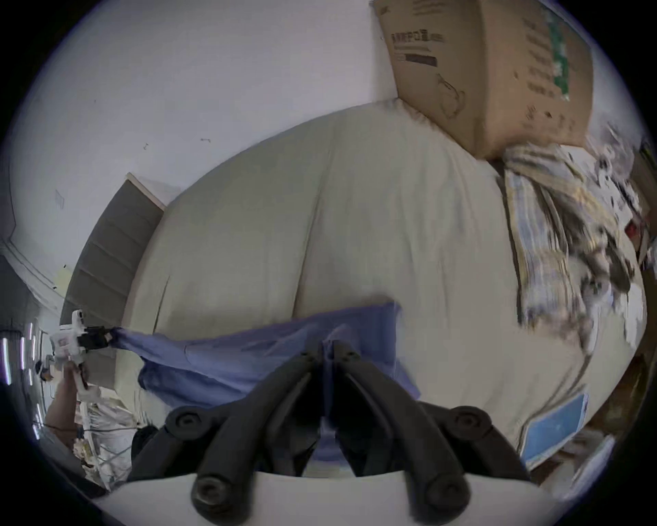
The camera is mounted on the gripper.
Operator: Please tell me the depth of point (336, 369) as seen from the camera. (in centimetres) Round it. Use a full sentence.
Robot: From where the picture was taken, point (336, 369) is about 8 centimetres away.
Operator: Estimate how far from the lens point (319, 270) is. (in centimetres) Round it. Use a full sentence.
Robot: Measured from the camera, point (319, 270) is 32 centimetres away.
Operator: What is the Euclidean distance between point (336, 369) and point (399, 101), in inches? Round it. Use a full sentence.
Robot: As the crow flies, point (336, 369) to point (399, 101) is 38 inches.
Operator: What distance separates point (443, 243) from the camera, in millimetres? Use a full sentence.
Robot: Point (443, 243) sits 272 millimetres from the camera.
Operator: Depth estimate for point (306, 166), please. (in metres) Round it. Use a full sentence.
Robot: Looking through the camera, point (306, 166) is about 0.51 metres away.
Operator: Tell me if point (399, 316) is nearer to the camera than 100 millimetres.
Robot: No.
